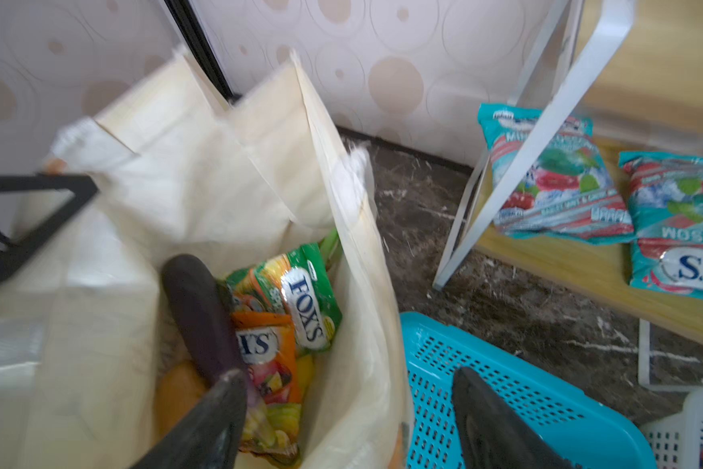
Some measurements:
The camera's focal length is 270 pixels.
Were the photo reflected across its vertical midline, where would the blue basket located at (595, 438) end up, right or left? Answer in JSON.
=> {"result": "left"}
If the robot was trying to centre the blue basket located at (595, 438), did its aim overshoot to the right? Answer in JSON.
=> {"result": "no"}
